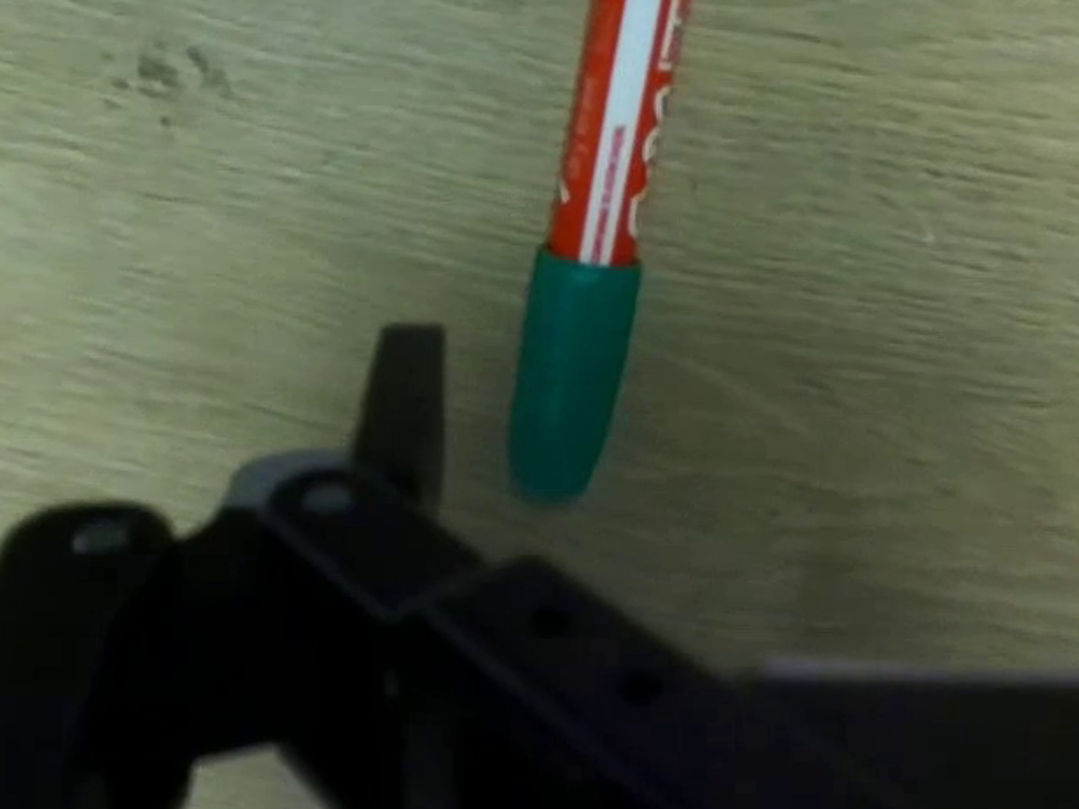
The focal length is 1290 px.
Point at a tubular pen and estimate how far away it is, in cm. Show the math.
Pixel: (585, 283)
Endpoints: (563, 157), (648, 173)
Span in the image = sqrt((648 - 563)^2 + (173 - 157)^2) = 86 px
True span: about 1.7 cm
Distance from the camera = focal length * true span / span in the image = 1290 * 1.7 / 86 = 25.5 cm
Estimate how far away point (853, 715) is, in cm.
9.2
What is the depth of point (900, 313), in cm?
26.7
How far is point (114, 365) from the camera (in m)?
0.255
